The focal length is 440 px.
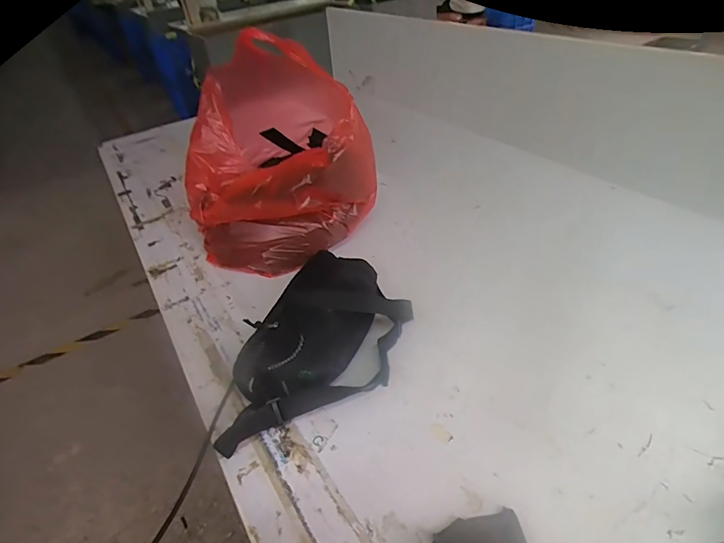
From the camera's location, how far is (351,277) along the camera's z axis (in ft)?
2.100

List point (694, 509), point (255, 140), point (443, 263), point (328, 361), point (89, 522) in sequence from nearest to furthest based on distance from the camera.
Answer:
point (694, 509), point (328, 361), point (443, 263), point (255, 140), point (89, 522)

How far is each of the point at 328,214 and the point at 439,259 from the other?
208 mm

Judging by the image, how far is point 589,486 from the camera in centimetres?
43.7

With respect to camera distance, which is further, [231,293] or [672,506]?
[231,293]

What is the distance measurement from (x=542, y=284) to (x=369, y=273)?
269mm

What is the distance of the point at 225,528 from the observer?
48.16 inches

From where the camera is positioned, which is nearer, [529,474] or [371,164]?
[529,474]

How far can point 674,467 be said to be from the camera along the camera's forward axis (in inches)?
17.43

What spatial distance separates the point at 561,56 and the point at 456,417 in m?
1.073

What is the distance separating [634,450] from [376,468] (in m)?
0.273

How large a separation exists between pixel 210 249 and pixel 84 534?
1081 mm

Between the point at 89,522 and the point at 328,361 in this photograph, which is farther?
the point at 89,522

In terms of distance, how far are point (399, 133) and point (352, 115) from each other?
90.6 centimetres

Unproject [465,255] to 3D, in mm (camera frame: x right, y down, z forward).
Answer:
(180, -27, 758)

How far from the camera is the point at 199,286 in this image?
777 mm

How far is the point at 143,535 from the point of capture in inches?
48.70

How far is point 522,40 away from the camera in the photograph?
4.001 ft

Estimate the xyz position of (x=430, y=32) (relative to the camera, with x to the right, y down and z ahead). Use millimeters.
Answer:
(213, -741, 1350)

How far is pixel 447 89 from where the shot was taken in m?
1.413

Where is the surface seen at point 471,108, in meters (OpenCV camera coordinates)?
(0.348, -0.522, 1.390)

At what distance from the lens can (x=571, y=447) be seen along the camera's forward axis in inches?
18.53

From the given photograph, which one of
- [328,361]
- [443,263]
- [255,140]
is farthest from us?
[255,140]
